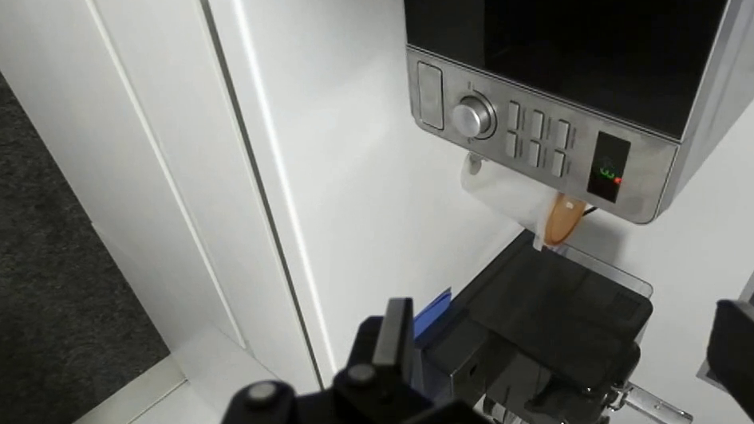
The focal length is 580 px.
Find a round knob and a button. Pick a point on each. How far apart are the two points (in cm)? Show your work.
Round knob: pixel (471, 113), depth: about 45.9 cm
Button: pixel (429, 73), depth: about 48.4 cm
Offset across the image: about 5.2 cm
Depth offset = 48.4 - 45.9 = 2.5 cm
Total distance = sqrt(offset across the image^2 + depth offset^2) = sqrt(5.2^2 + 2.5^2) = 5.8 cm
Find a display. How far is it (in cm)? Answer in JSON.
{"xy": [613, 147], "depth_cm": 40.3}
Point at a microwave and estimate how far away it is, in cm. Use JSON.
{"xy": [592, 65], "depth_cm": 38.0}
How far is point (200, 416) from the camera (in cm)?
155.3
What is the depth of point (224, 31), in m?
0.398
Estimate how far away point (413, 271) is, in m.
0.735
